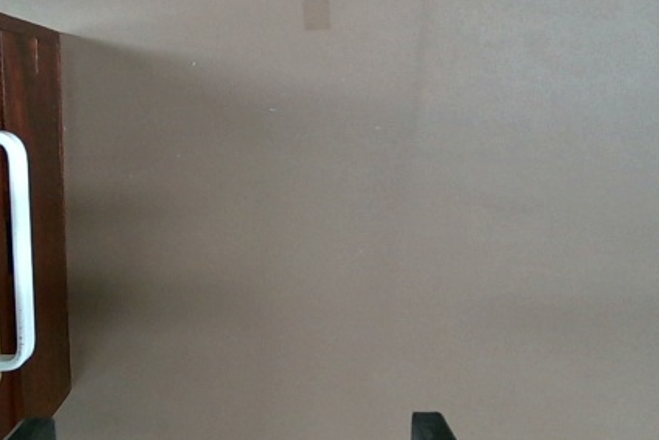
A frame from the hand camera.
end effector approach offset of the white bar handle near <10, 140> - 10.7 inches
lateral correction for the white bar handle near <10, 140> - left
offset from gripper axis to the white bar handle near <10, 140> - 6.8 inches to the left, 2.0 inches up
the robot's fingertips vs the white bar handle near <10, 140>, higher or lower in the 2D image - lower
